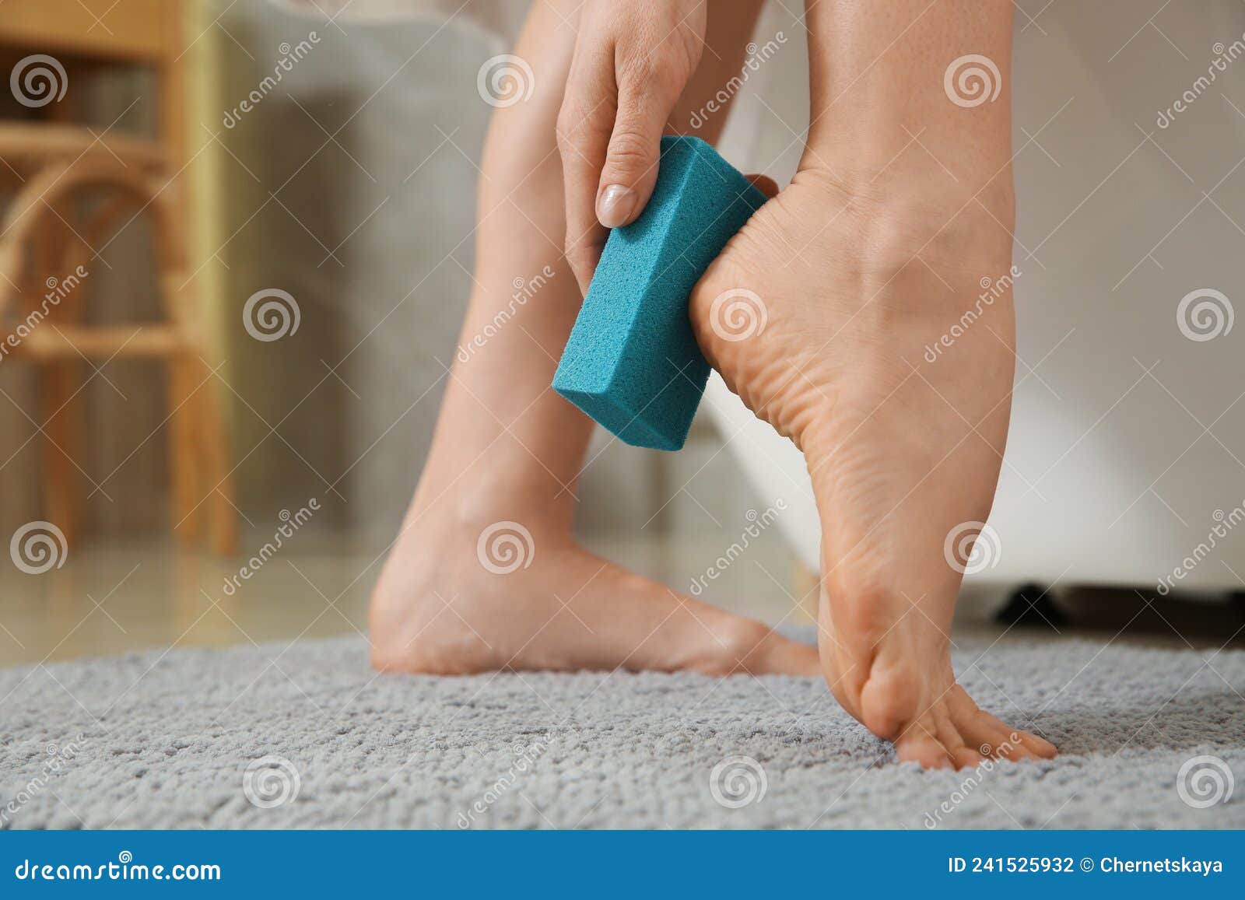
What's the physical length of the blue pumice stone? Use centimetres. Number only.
9.5
